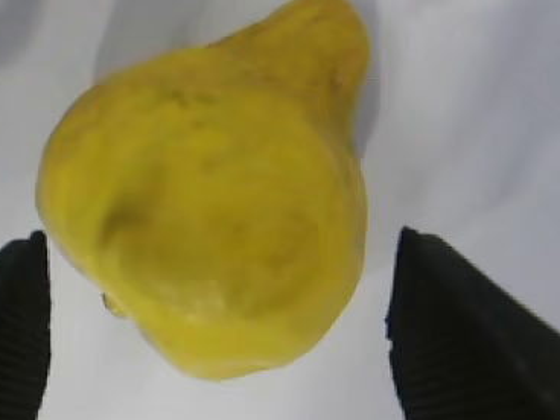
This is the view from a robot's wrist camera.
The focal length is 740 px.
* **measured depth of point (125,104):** 14.4 cm.
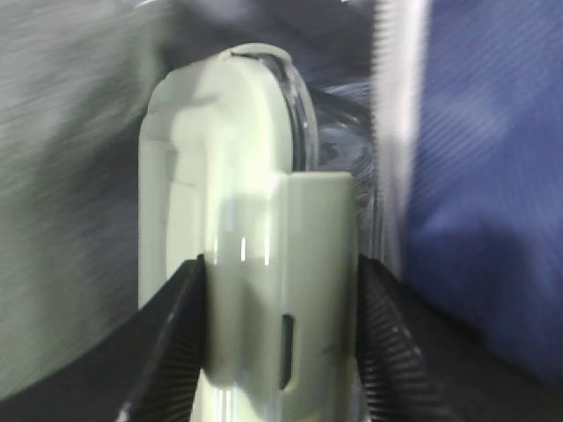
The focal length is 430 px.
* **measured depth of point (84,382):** 6.5 cm.
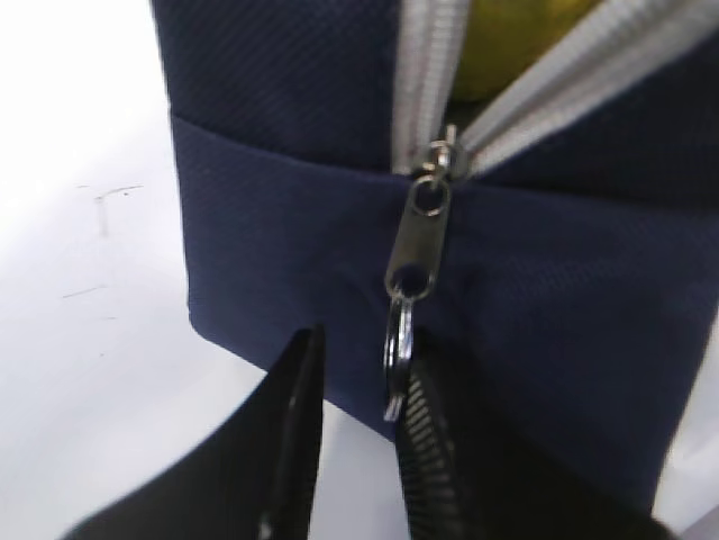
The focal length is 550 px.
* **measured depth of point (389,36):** 7.1 cm.
